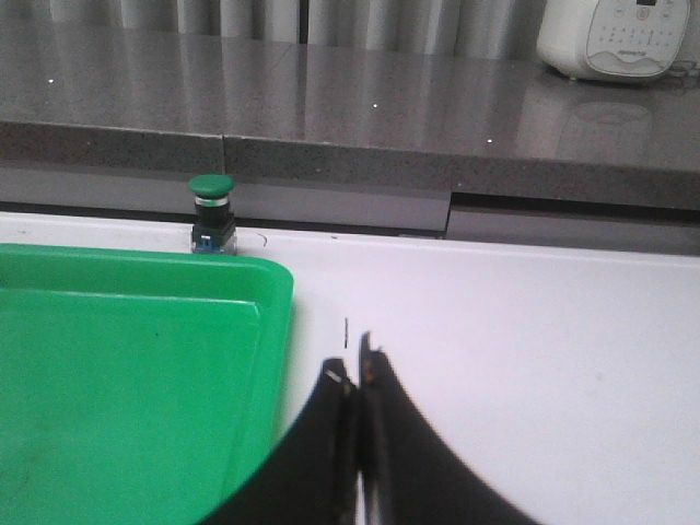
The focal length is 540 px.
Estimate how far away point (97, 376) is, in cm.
34.5
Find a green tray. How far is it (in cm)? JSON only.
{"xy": [142, 358], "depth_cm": 36.3}
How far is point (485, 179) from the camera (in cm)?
52.5
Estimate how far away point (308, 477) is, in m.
0.07
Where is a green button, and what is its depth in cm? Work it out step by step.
Location: (212, 185)
Endpoints: (188, 185), (233, 185)
Size in the image = 233 − 188 = 45 px
Real size ≈ 3.6 cm
Distance from the camera = focal length × real size / size in the image = 540 × 3.6 / 45 = 43.2 cm
